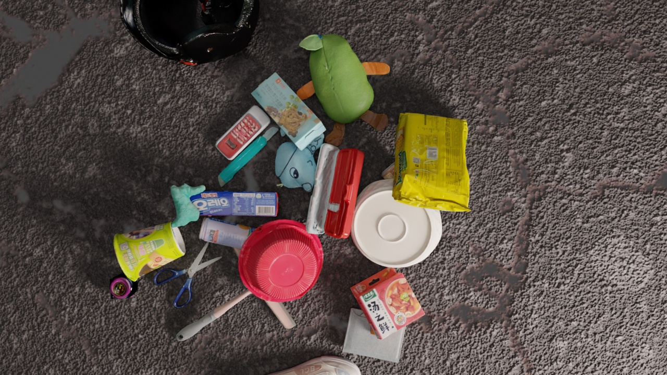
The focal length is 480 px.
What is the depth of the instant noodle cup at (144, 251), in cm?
105.2
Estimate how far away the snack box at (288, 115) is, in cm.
105.3
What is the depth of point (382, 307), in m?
1.03
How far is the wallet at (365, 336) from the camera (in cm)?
107.4
